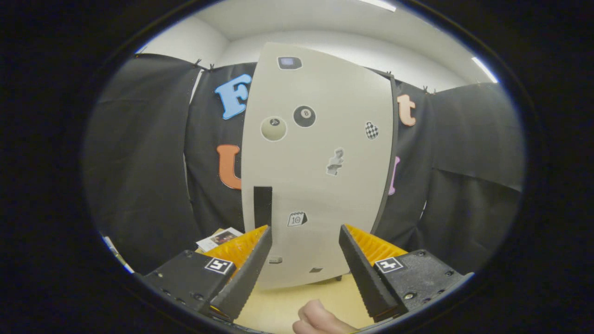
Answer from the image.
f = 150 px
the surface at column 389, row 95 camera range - 13 inches
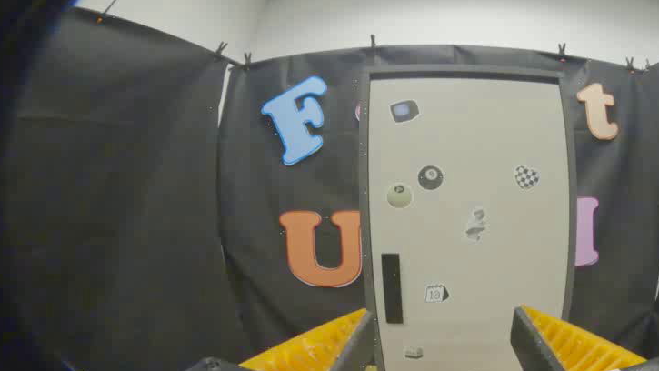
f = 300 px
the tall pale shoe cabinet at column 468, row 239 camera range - 18 inches
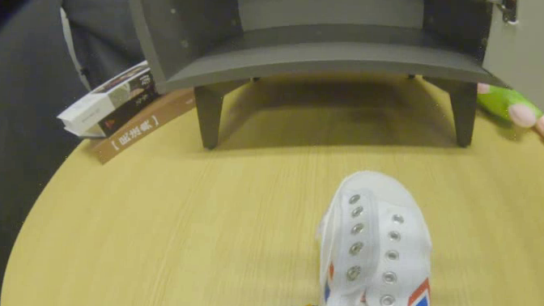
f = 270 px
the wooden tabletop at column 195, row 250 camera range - 8 inches
